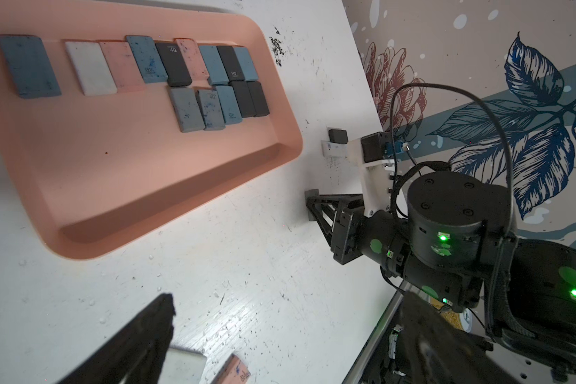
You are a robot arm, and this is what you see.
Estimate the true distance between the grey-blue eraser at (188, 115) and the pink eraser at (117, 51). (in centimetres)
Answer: roughly 8.3 cm
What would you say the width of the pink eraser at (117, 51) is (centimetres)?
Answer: It measures about 2.5 cm.
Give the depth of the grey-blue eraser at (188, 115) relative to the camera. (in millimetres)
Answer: I'd estimate 258 mm.
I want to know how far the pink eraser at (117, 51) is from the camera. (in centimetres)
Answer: It's about 22.7 cm away.
